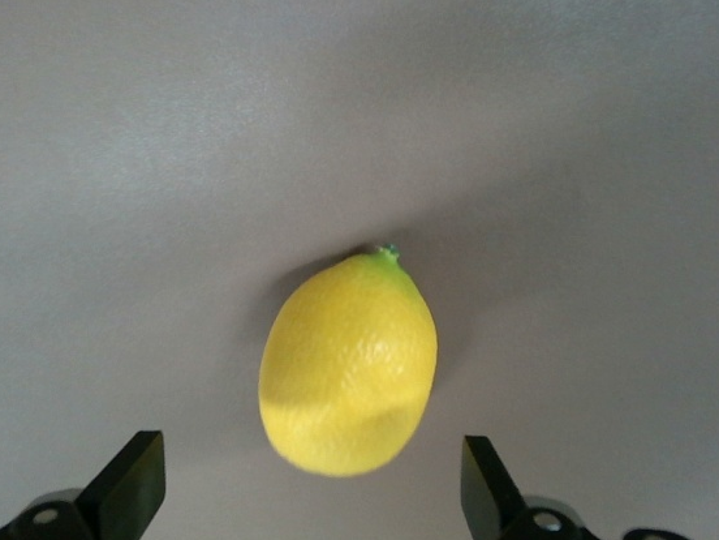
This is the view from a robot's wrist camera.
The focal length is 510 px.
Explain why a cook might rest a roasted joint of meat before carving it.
Resting helps the meat hold on to its juices when it is cut.
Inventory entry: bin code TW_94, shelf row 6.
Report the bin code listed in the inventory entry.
The bin code is TW_94.
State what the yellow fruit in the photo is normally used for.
It is normally used to add a sour, fresh flavour to food and drinks.
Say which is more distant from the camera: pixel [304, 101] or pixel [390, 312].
pixel [304, 101]
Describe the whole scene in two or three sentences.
A single yellow lemon with a green tip lies on a plain grey surface, partly in shadow. Two black gripper fingers reach in from the bottom corners of the view.
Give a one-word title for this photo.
Lemon
